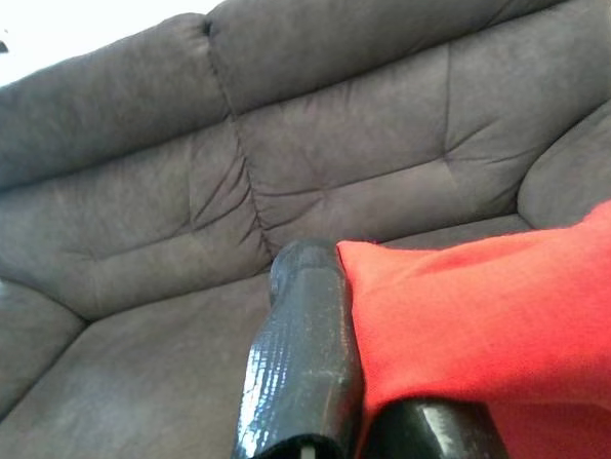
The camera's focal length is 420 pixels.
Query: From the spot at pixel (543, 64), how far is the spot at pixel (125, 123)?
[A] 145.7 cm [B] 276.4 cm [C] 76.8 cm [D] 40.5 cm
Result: [C]
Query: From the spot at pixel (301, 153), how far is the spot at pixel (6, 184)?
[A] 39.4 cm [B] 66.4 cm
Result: [B]
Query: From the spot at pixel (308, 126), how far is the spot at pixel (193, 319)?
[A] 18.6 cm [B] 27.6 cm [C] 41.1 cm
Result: [C]
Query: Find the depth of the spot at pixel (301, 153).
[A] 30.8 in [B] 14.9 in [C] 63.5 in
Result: [A]
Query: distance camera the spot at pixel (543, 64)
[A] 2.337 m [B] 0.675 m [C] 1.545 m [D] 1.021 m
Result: [B]
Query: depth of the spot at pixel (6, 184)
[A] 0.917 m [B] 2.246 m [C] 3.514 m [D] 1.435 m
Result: [A]
